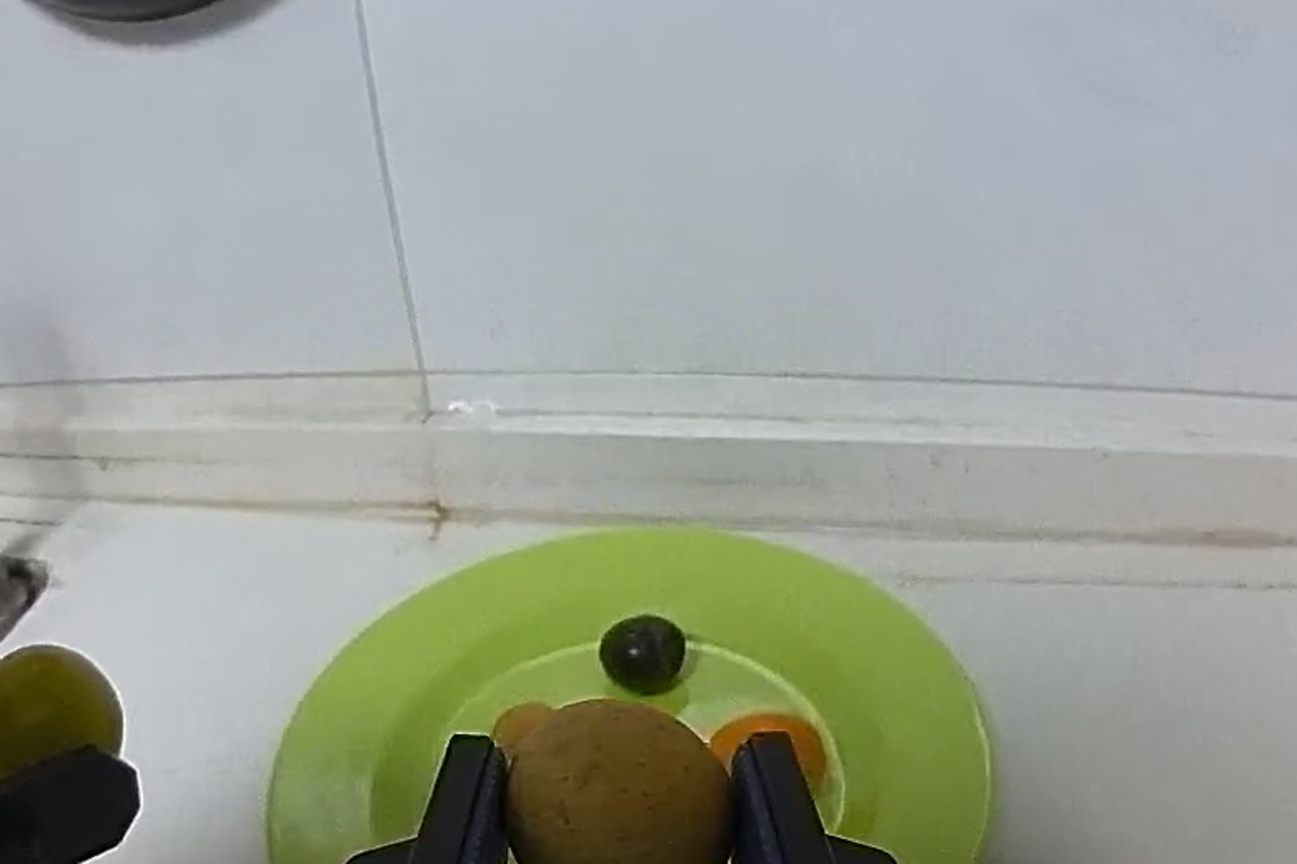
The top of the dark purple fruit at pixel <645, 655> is 2.9 cm above the work surface.
